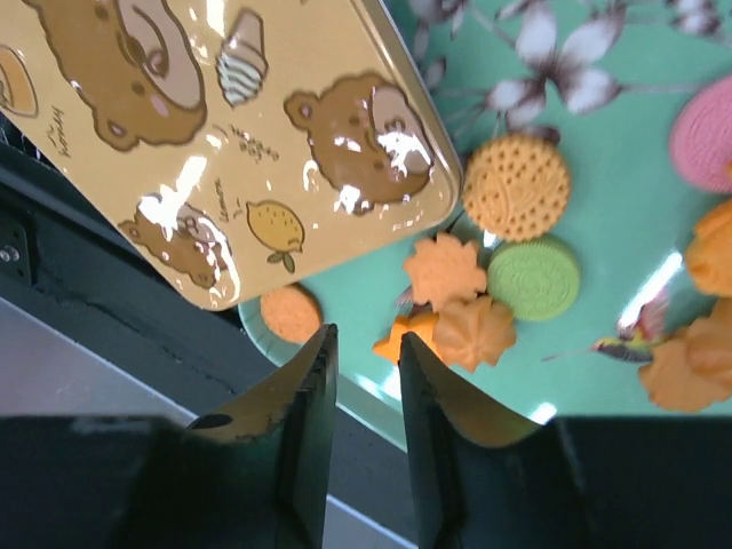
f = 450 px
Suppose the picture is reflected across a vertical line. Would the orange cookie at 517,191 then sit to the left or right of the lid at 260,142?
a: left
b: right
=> a
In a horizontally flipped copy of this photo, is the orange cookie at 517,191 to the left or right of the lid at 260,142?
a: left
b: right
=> a
